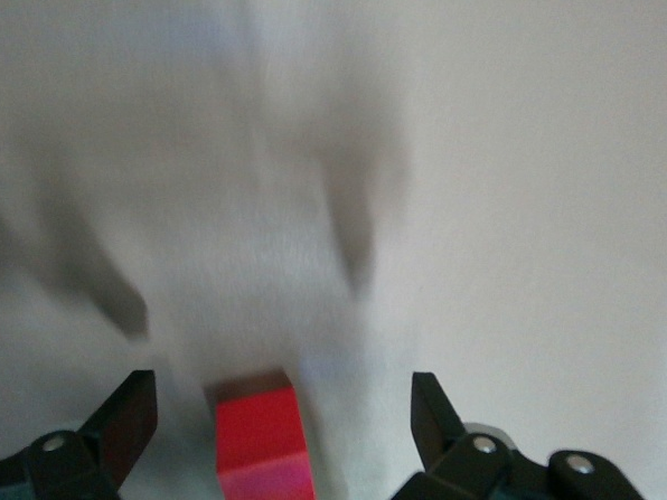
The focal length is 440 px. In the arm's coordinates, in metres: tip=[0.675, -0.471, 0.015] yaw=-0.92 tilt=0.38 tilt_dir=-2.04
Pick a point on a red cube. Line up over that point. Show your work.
Red cube: at (261, 447)
Spot straight below the gripper: (278, 362)
Offset right in the image ≈ -0.011 m
Offset up in the image ≈ -0.010 m
Image right, in the arm's axes = (cos(yaw), sin(yaw)) = (cos(-0.92), sin(-0.92)) = (0.606, -0.796)
Image up, in the arm's axes = (-sin(yaw), cos(yaw)) = (0.796, 0.606)
Move = offset right · image right + offset up · image up = -0.011 · (0.606, -0.796) + (-0.010) · (0.796, 0.606) = (-0.015, 0.003) m
New position = tip + move = (0.675, -0.471) + (-0.015, 0.003) = (0.660, -0.468) m
Distance to move = √((-0.015)² + 0.003²) = 0.015 m
Lined up to begin with (within 0.02 m)? 0.015 < 0.02, so yes
